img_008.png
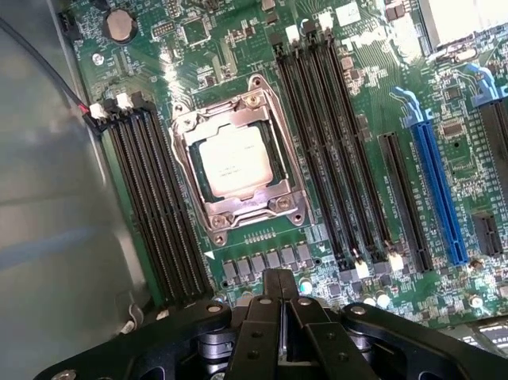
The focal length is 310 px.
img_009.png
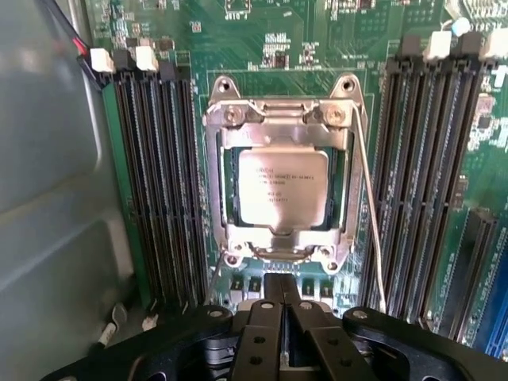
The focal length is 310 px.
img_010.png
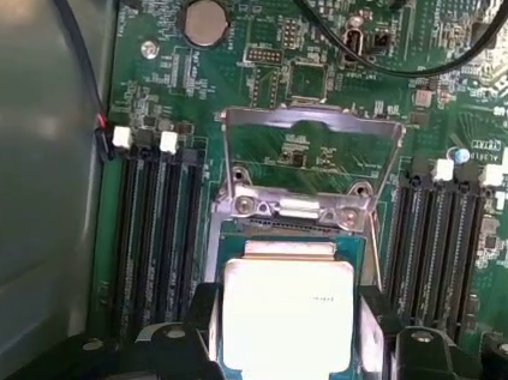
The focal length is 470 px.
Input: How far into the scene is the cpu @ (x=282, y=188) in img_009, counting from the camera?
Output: Approximately 0.152 m.
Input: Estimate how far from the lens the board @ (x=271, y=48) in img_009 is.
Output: The board @ (x=271, y=48) in img_009 sits about 0.137 m away.
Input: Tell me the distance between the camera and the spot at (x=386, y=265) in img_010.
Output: 0.215 m, roughly.
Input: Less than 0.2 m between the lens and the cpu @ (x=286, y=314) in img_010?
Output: Yes
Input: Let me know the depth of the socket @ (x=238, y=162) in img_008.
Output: The camera is 0.204 m from the socket @ (x=238, y=162) in img_008.
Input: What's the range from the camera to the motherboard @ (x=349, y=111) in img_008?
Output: Roughly 0.193 m from the viewpoint.
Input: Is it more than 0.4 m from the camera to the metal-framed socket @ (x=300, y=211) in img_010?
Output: No
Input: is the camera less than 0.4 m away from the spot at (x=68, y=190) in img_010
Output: Yes
